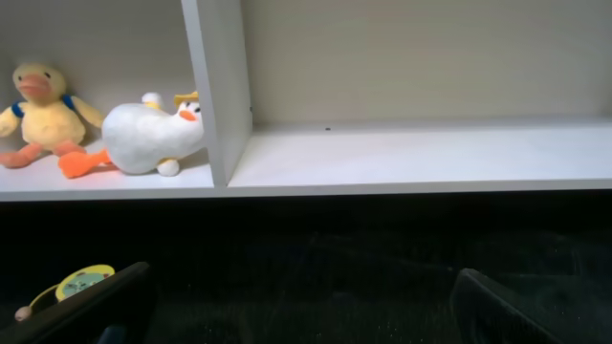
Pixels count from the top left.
<question>In the camera view, does sliding the yellow duck plush seen at (52, 125) away from the white duck plush seen at (149, 137) mean moving it left or right?</question>
<answer>left</answer>
<question>Pushing the white duck plush seen at (149, 137) rightward: does that bring it nearer the image centre?</question>
<answer>yes</answer>
